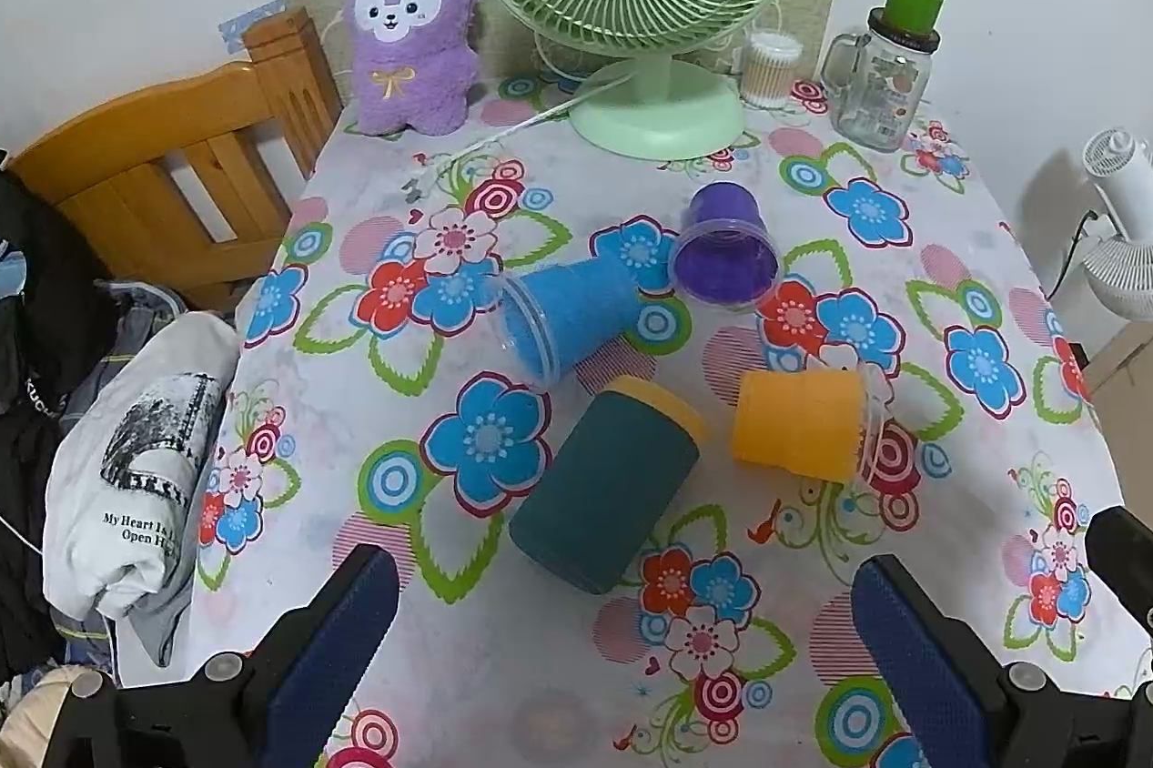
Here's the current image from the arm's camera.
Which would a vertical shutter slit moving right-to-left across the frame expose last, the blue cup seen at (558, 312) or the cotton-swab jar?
the blue cup
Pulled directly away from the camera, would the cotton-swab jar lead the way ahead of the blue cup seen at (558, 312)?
yes
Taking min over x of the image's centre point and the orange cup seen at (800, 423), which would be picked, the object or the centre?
the centre
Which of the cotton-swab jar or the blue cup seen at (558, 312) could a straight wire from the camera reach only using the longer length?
the cotton-swab jar
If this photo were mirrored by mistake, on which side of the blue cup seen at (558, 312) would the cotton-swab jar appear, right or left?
left
